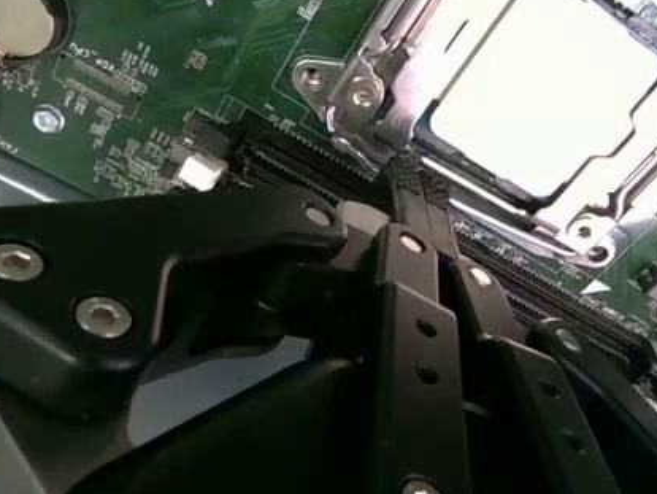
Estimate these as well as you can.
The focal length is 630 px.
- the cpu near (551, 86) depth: 14 centimeters.
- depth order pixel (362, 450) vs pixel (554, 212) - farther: Pixel (554, 212).
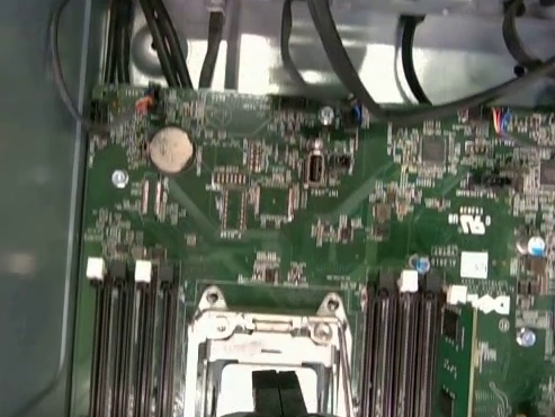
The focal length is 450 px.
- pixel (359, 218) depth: 21 centimeters.
